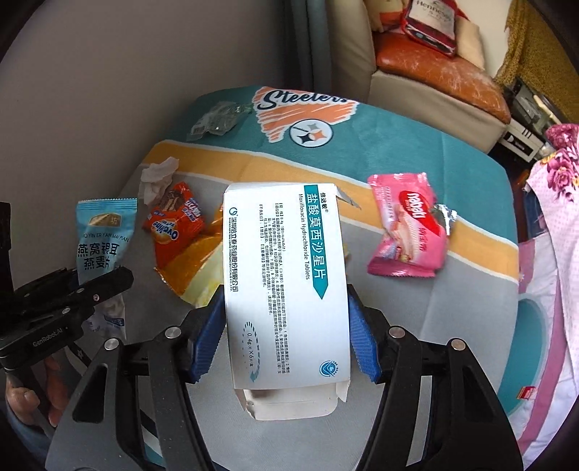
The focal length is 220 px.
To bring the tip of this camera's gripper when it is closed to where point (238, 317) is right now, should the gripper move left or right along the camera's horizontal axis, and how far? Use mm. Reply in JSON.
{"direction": "left", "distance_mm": 24}

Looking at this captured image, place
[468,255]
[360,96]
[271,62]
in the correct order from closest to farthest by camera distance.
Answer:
[468,255] < [271,62] < [360,96]

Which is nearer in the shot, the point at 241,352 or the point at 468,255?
the point at 241,352

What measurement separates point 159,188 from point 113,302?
16.9 centimetres

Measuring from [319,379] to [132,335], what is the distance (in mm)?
229

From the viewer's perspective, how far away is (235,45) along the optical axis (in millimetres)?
457

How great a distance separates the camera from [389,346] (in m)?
0.070

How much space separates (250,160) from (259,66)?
1.968 feet

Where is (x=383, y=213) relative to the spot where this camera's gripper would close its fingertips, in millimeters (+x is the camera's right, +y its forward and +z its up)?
(93, 70, 56)

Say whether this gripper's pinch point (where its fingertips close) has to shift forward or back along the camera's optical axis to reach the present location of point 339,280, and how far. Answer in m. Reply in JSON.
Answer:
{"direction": "back", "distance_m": 0.025}

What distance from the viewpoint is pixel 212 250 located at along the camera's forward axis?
0.200m

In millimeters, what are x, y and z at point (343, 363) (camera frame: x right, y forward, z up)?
(29, 94, -64)

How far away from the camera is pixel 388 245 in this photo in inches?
7.36

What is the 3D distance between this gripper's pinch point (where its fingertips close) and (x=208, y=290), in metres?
0.093

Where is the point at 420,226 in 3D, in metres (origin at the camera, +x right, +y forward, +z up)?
(0.122, 0.176, 0.006)

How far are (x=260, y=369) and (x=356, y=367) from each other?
0.122m

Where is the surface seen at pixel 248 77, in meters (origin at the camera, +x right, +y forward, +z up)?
(-0.122, 0.585, 0.504)

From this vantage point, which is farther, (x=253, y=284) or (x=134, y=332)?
(x=134, y=332)

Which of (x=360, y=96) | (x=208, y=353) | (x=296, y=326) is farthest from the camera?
(x=360, y=96)

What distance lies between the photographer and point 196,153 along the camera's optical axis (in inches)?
11.53

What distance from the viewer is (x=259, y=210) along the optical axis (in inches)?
4.39

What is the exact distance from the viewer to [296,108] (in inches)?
12.03

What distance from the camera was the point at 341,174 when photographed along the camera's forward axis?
25.2 cm

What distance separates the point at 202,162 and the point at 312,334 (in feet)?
0.884

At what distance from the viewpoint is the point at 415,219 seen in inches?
7.19

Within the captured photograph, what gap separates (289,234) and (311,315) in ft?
0.132

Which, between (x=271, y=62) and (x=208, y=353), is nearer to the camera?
(x=208, y=353)
